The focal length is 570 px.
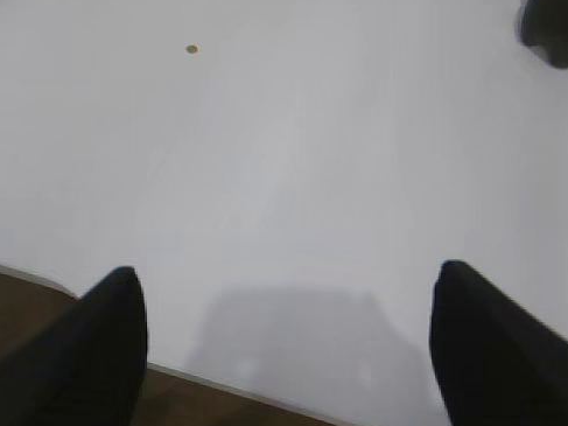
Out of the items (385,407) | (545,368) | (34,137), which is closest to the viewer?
(545,368)

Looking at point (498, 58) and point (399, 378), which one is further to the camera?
point (498, 58)

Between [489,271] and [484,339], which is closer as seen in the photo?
[484,339]

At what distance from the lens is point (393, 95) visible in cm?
33.7

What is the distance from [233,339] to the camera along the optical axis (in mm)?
274

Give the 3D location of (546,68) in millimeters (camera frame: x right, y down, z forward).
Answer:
(161, -89, 347)

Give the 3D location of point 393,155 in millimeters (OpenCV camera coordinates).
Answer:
(61, -32, 318)

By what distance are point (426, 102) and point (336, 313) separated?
0.14 m

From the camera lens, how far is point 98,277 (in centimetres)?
28.6

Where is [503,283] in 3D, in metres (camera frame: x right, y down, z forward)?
(0.109, 0.035, 0.285)

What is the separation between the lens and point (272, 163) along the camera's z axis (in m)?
0.32

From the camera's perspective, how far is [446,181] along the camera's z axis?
311mm

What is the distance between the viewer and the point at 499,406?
89 mm

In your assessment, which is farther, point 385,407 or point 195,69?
point 195,69

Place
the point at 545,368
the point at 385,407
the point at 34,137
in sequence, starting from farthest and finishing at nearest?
1. the point at 34,137
2. the point at 385,407
3. the point at 545,368

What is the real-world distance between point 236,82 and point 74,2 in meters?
0.12

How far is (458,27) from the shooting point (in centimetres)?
36.1

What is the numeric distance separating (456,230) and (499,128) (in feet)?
0.24

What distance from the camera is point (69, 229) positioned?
0.974 ft

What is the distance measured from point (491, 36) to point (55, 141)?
0.27 metres

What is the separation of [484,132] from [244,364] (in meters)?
0.19

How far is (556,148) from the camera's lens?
1.051 feet

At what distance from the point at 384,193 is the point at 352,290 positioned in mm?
58
